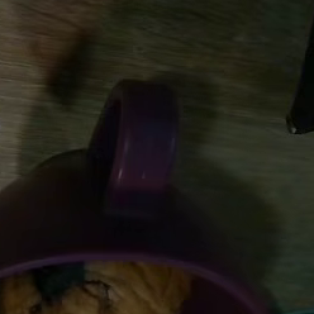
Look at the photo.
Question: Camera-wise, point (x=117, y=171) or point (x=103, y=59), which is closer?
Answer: Point (x=117, y=171)

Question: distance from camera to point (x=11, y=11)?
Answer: 5 in

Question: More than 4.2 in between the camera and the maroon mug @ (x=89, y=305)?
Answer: Yes

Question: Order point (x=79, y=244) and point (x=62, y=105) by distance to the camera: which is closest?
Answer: Point (x=79, y=244)

